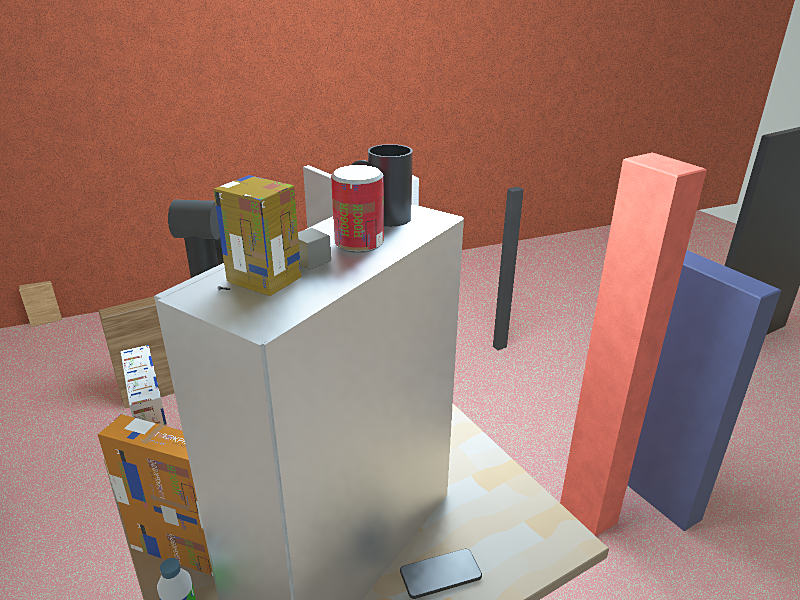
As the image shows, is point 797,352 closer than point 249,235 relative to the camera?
No

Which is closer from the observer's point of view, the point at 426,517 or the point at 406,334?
the point at 406,334

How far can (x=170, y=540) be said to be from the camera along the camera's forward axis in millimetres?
1162

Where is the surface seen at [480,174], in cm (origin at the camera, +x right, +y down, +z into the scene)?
(54.3, -84.7, 425.8)

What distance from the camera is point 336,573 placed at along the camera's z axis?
1.02 meters

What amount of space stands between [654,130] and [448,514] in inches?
163.14

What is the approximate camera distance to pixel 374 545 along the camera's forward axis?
43.62 inches

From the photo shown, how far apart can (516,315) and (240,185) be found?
3.06m

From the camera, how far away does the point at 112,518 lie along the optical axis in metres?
2.38

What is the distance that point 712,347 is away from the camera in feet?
6.68

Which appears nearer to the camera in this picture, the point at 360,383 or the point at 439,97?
the point at 360,383

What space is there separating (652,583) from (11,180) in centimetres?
342.9

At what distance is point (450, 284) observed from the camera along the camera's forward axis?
3.493ft

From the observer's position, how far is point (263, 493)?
0.84 meters

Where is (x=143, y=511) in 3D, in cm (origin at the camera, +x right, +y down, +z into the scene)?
(-46.6, 38.4, 114.6)

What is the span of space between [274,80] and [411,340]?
9.438 feet

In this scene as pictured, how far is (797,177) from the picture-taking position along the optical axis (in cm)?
295.9
